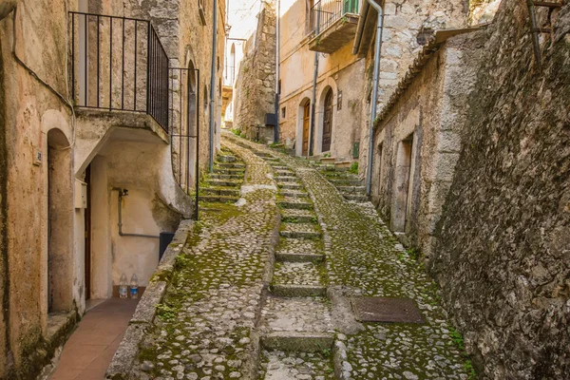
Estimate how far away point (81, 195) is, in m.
4.688
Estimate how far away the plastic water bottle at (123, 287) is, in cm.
588.3
